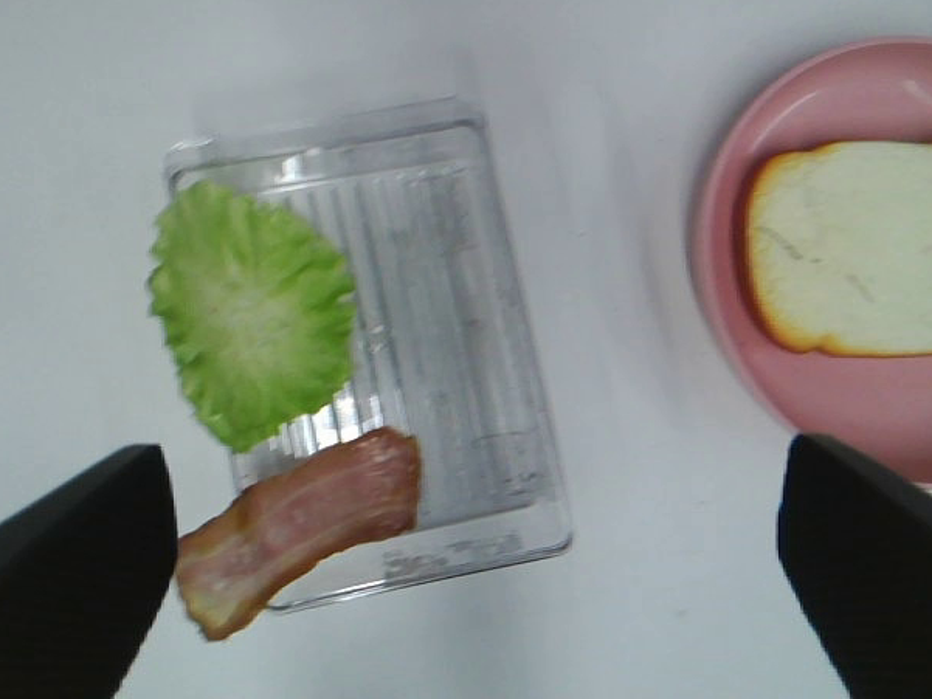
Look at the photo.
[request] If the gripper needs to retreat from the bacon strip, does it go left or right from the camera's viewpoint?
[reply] right
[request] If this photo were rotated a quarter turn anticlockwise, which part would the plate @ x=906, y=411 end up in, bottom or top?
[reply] top
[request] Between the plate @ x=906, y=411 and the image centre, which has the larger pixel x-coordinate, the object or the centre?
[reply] the object
